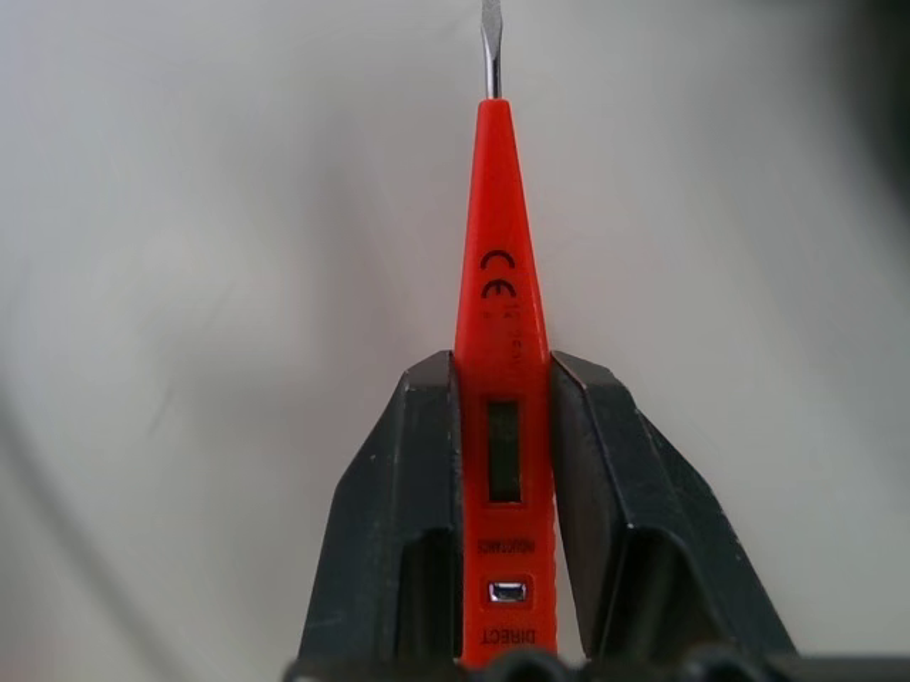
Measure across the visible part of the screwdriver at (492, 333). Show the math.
Physical size ≈ 1.4 cm
Edge pixels: (457, 334), (545, 332)
Size in pixels = √((545 - 457)² + (334 - 332)²) = 88 px
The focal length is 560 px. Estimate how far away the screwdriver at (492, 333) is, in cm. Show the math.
Distance = focal length × physical size / size in pixels = 560 × 1.4 / 88 = 8.9 cm
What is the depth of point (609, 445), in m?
0.069
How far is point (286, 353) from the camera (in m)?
0.126
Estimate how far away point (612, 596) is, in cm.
6.5
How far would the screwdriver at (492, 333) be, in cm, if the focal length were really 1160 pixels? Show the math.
Distance = focal length × physical size / size in pixels = 1160 × 1.4 / 88 = 18.5 cm
